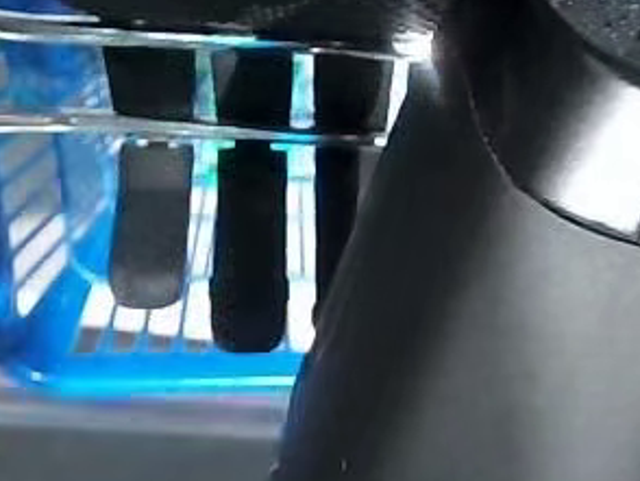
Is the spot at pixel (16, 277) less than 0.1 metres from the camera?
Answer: no
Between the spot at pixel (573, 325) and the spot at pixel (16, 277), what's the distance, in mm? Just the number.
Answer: 281
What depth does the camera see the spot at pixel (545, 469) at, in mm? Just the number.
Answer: 78
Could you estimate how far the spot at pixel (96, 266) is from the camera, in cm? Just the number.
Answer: 36.6
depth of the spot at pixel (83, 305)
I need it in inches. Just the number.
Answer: 14.0
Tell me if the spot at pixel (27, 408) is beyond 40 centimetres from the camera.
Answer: yes
